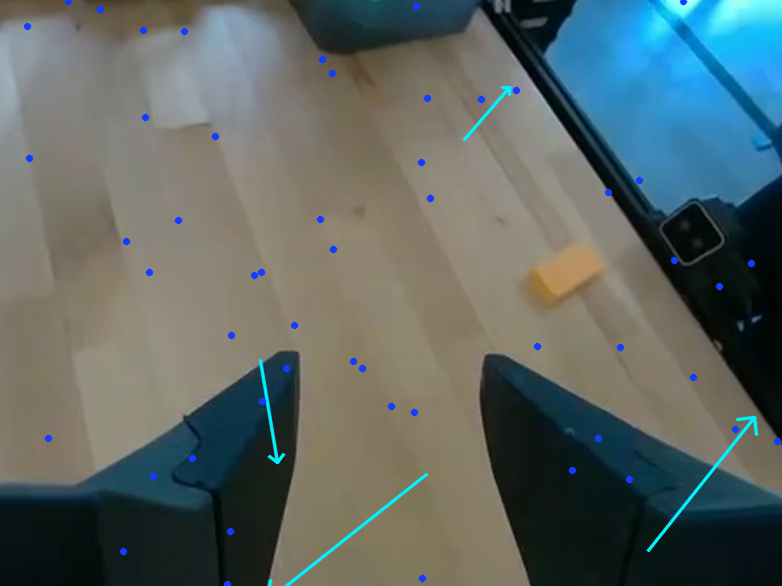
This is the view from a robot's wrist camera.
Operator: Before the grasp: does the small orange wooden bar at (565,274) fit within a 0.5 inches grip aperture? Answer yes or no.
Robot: no
